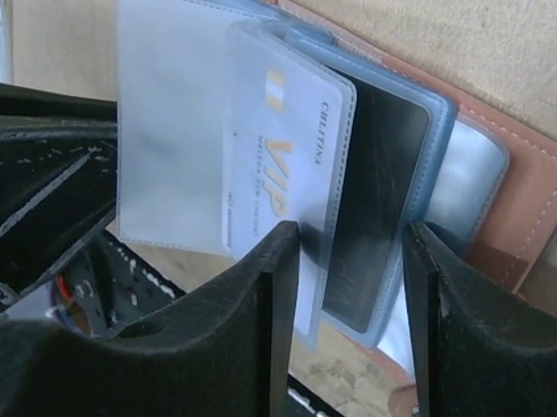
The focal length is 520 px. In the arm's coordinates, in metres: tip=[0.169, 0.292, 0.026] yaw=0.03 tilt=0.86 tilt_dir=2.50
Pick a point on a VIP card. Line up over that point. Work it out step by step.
VIP card: at (278, 163)
Spot straight below the gripper: (351, 231)
Error right in the image ≈ -0.021 m
Error up in the image ≈ 0.018 m
Image right, in the arm's axes = (cos(yaw), sin(yaw)) = (cos(0.03), sin(0.03)) = (1.000, 0.030)
Image up, in the arm's axes = (-sin(yaw), cos(yaw)) = (-0.030, 1.000)
Move = error right * image right + error up * image up = -0.021 * (1.000, 0.030) + 0.018 * (-0.030, 1.000) = (-0.022, 0.017) m
Target = tip + move = (0.169, 0.292) + (-0.022, 0.017) = (0.147, 0.309) m
Length of the move = sqrt((-0.022)^2 + 0.017^2) = 0.028 m
Lined up before the move (within 0.02 m)? 0.028 >= 0.02, so no
